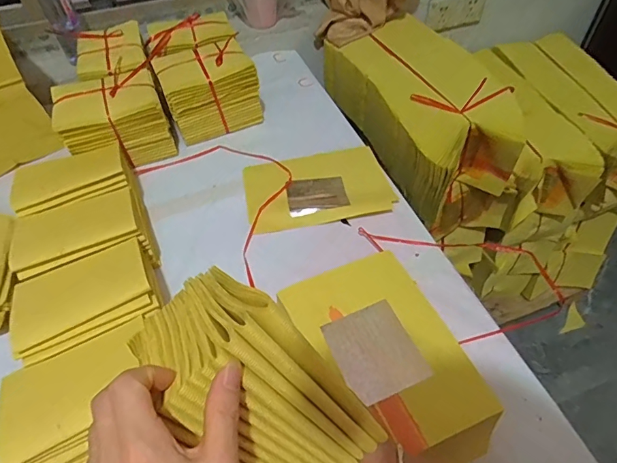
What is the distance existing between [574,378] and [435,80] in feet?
3.668

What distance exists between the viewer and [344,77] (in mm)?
1071

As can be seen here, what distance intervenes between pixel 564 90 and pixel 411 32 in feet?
1.628

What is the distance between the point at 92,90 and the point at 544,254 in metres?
1.307

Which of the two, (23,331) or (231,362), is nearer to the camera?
(231,362)

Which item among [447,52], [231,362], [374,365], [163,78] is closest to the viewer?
[231,362]

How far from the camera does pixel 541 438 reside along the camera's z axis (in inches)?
20.00

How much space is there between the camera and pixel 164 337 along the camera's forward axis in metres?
0.328

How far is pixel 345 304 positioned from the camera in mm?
531

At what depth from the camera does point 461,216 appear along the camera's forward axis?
40.70 inches

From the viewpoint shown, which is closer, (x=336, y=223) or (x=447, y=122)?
(x=336, y=223)

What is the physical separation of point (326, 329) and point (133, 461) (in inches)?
12.13

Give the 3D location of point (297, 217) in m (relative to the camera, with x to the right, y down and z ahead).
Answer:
(-0.018, -0.023, 0.720)

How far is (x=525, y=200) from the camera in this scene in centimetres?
102.4

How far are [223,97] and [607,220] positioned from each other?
1238 millimetres

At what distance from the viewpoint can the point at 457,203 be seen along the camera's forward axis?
1.002 meters

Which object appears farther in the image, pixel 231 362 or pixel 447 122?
pixel 447 122

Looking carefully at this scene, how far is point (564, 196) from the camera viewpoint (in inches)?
43.08

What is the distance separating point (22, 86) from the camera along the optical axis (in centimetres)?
75.8

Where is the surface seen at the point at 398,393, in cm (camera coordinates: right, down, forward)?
(9.4, 16.9, 46.1)

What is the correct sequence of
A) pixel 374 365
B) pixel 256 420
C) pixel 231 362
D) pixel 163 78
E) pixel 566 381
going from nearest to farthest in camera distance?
pixel 231 362 → pixel 256 420 → pixel 374 365 → pixel 163 78 → pixel 566 381

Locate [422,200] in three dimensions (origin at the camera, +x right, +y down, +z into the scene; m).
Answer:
(0.226, -0.061, 0.873)

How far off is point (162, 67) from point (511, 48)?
99.8 centimetres
